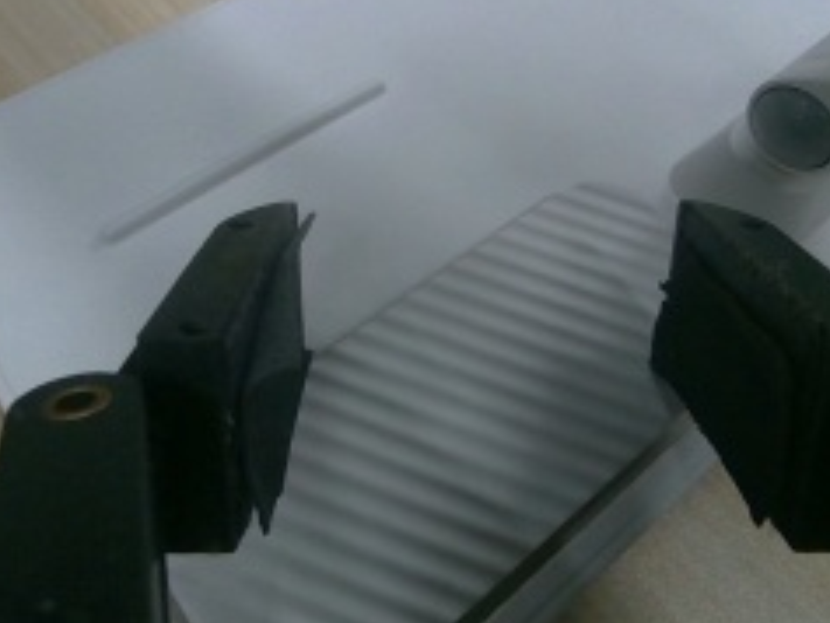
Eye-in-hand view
I'm about to grab the round hinge. How wide is it (centimeters)? Tell me briefly.
About 1.4cm across.
If I'm looking through this camera, how far away is the round hinge (centimeters)? Tell me briefly.
I'd estimate 11.1cm.
